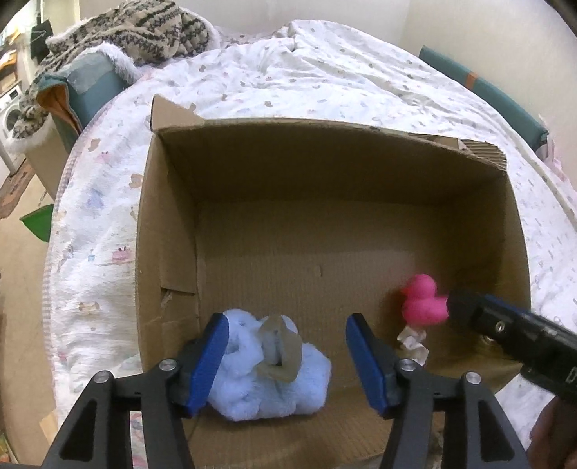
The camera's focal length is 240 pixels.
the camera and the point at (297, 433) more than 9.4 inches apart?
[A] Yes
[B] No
B
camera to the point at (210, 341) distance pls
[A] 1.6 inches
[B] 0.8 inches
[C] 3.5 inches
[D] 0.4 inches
C
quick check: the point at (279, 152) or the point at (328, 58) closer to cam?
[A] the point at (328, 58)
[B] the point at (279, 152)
B
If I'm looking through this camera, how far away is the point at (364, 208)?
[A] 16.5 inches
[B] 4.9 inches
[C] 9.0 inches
C
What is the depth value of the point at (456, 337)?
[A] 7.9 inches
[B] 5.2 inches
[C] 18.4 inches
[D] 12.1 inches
A
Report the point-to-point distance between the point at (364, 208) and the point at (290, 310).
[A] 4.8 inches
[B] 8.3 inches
A
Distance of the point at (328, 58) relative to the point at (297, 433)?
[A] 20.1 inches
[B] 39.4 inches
B
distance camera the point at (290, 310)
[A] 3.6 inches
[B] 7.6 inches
B
